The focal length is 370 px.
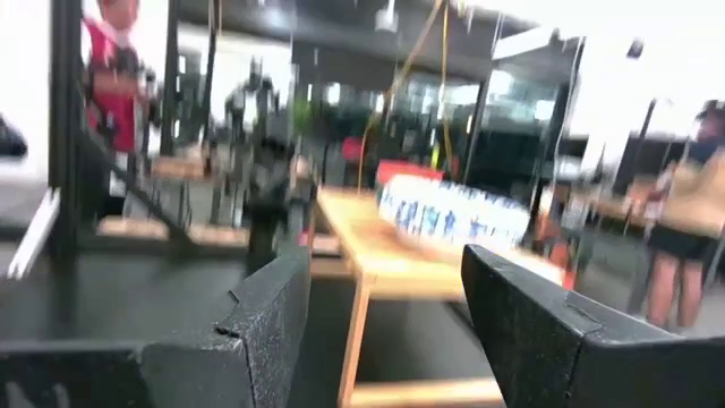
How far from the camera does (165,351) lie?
0.129 feet

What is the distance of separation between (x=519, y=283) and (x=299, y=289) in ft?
0.165

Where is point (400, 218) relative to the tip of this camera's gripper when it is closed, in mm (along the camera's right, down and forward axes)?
(37, -1, 322)

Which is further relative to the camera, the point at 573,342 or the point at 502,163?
the point at 502,163

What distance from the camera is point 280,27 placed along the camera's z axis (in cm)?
378.5

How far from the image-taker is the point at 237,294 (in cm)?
7.4

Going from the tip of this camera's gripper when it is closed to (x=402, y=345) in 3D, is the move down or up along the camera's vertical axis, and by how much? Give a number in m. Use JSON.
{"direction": "down", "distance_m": 0.193}

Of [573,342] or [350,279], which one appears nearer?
[573,342]

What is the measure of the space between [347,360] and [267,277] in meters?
0.351

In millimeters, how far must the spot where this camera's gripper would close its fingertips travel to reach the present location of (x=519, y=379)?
43

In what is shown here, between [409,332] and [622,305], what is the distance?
3086mm

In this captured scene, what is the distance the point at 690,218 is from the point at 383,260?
9.407ft

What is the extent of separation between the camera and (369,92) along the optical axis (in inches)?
160.14

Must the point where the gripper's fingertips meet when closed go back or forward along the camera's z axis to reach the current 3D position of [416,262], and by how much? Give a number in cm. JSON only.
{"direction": "forward", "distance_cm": 30.4}

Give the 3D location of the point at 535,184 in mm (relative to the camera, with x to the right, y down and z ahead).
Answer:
(2081, -226, 4370)

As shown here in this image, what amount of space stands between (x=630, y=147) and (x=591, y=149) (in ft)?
1.386

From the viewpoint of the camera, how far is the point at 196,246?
0.737 m

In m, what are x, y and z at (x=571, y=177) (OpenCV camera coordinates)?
(2.283, -0.278, 3.962)

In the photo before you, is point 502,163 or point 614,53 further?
point 502,163

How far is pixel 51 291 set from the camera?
528 millimetres

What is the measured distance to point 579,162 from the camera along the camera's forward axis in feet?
12.754

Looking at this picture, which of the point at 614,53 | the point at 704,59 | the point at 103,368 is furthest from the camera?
the point at 614,53

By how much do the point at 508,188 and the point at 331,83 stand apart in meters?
2.497

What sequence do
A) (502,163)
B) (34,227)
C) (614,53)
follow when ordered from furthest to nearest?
(502,163), (614,53), (34,227)

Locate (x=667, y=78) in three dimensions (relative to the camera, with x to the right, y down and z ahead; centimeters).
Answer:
(287.1, -115.8, 340.8)

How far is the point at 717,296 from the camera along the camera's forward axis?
10.529 feet

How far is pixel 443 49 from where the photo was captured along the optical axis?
13.406 ft
